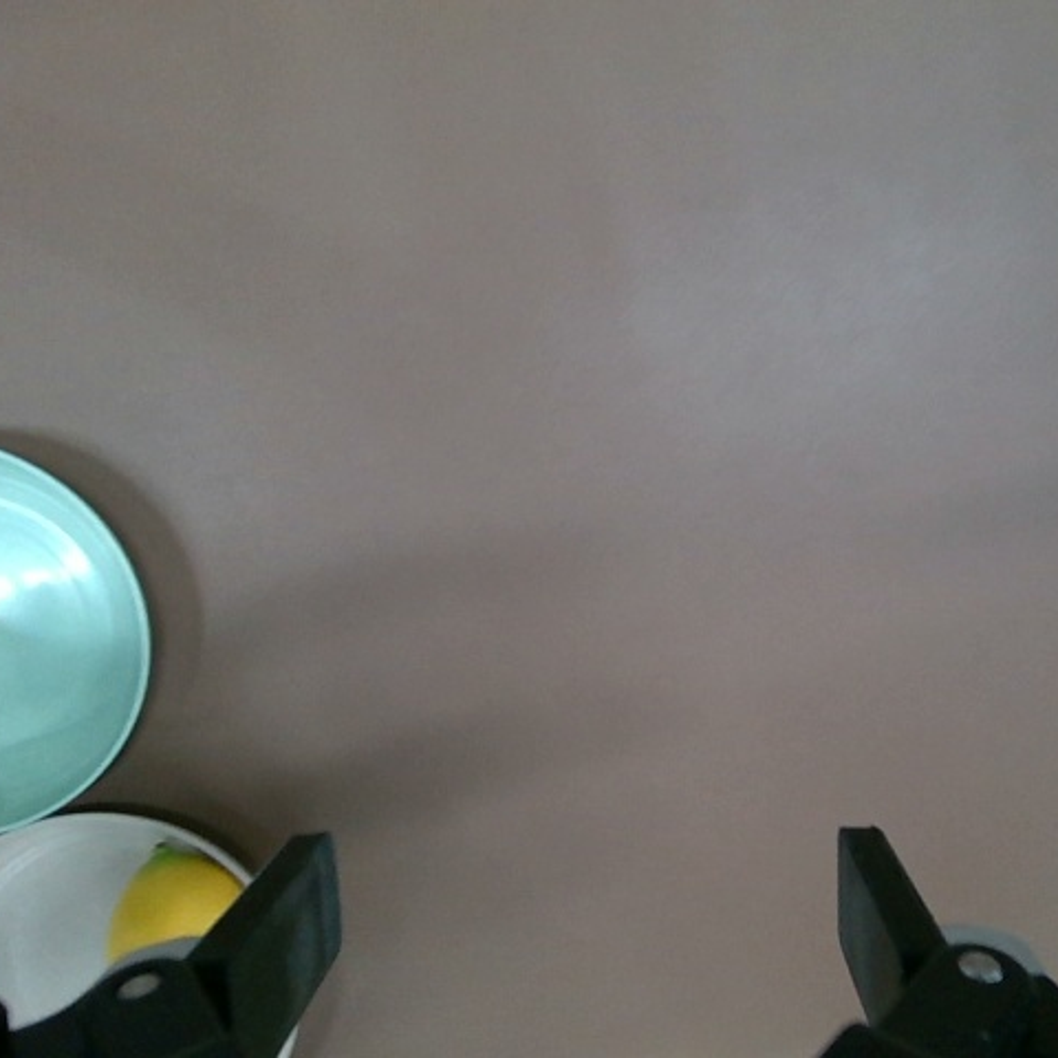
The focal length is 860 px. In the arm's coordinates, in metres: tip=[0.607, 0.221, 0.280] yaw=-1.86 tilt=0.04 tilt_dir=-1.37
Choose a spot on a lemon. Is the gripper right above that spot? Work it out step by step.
Lemon: at (184, 891)
Going straight down, the gripper lands at: (602, 596)
Error right in the image ≈ -0.201 m
Error up in the image ≈ -0.132 m
Image right, in the arm's axes = (cos(yaw), sin(yaw)) = (cos(-1.86), sin(-1.86)) = (-0.285, -0.958)
Image up, in the arm's axes = (-sin(yaw), cos(yaw)) = (0.958, -0.285)
Move = error right · image right + error up · image up = -0.201 · (-0.285, -0.958) + (-0.132) · (0.958, -0.285) = (-0.069, 0.230) m
Target = tip + move = (0.607, 0.221) + (-0.069, 0.230) = (0.538, 0.451) m
Distance to move = √((-0.069)² + 0.230²) = 0.240 m
Lined up (within 0.02 m)? 0.240 ≥ 0.02, so no
